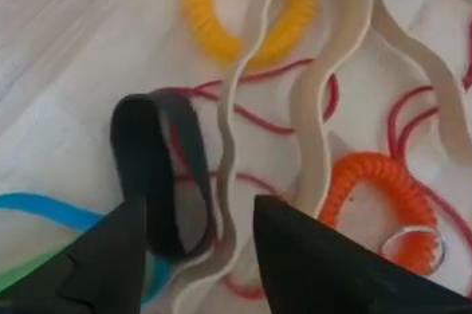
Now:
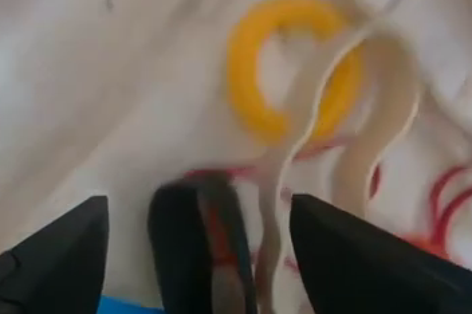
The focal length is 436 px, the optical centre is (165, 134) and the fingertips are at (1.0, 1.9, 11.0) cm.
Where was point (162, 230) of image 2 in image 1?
[125, 142]
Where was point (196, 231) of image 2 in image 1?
[158, 146]
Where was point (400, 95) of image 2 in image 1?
[356, 20]
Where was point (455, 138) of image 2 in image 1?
[412, 62]
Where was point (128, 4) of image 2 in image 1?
out of view
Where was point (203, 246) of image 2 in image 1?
[165, 161]
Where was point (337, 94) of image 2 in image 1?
[292, 18]
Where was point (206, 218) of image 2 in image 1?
[167, 134]
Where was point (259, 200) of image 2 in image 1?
[218, 117]
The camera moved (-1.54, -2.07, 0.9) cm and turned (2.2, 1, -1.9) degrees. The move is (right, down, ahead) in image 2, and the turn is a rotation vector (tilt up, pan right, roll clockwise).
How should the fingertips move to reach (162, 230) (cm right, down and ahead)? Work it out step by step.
Same point in image 1: (125, 142)
Lens distortion: small
Without the rotation = (125, 142) rotated by (-2.2, -1, 1.9) degrees = (117, 157)
Shift in y = 157 - 230 = -73 px
Pixels from centre = 157 - 134 = 23 px
Depth = (focal length × move down - pixels from centre × move ahead) / shift = (436 × (-2.07) - 23 × 0.9) / (-73) = (-902.52 - 20.7) / (-73) = -923.22 / (-73) = 12.6 cm
Right of the camera = (x - centre x) × depth / focal length = (162 - 165) × 12.6 / 436 = -0.1 cm
Down from the camera = (y - centre y) × depth / focal length = (230 - 134) × 12.6 / 436 = 2.8 cm
From the fingertips = (right, down, depth) - fingertips = (-0.1, 2.8, 12.6) - (1.0, 1.9, 11.0) = (-1.1, 0.9, 1.6) cm
Is that point where the fingertips would close? maybe
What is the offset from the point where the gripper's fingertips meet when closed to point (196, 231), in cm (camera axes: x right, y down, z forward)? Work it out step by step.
Same point in image 1: (158, 146)
Lens distortion: small
Without the rotation = (158, 146) rotated by (-2.2, -1, 1.9) degrees = (150, 162)
Shift in y = 162 - 231 = -69 px
Pixels from centre = 162 - 134 = 28 px
Depth = (focal length × move down - pixels from centre × move ahead) / shift = (436 × (-2.07) - 28 × 0.9) / (-69) = (-902.52 - 25.2) / (-69) = -927.72 / (-69) = 13.4 cm
Right of the camera = (x - centre x) × depth / focal length = (196 - 165) × 13.4 / 436 = 1.0 cm
Down from the camera = (y - centre y) × depth / focal length = (231 - 134) × 13.4 / 436 = 3.0 cm
From the fingertips = (right, down, depth) - fingertips = (1.0, 3.0, 13.4) - (1.0, 1.9, 11.0) = (0.0, 1.1, 2.4) cm
Is that point where the fingertips would close? no
